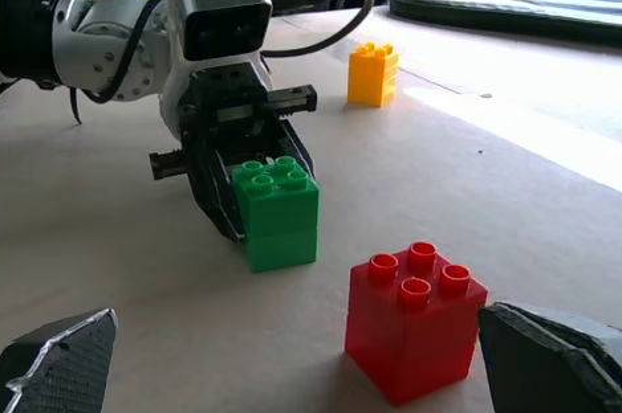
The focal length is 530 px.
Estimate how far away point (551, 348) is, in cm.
7.5
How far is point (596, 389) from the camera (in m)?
0.066
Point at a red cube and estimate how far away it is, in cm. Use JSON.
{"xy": [414, 321], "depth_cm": 15.4}
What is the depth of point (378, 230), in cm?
26.0
